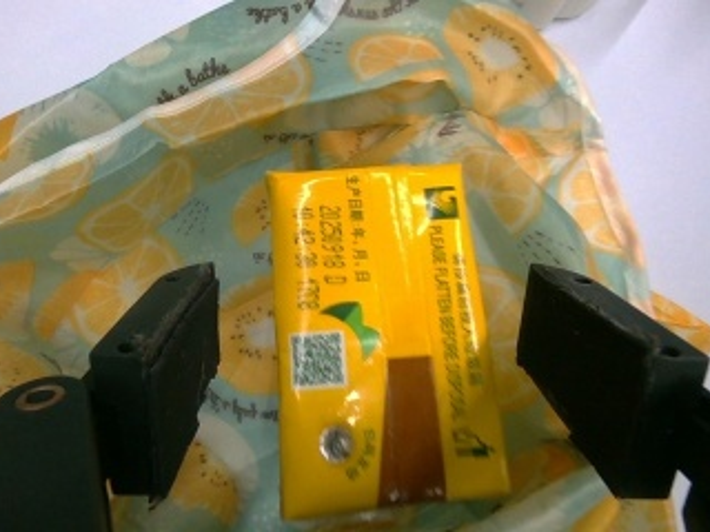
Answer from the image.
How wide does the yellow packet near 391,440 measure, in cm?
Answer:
About 3.8 centimetres across.
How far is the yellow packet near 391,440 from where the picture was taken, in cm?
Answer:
It's roughly 8.4 centimetres from the lens.
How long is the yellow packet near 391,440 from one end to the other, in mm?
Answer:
61 millimetres, roughly.
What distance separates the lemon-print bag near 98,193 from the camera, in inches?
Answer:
Roughly 5.5 inches.
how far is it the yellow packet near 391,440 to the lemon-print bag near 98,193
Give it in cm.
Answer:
10.8 centimetres
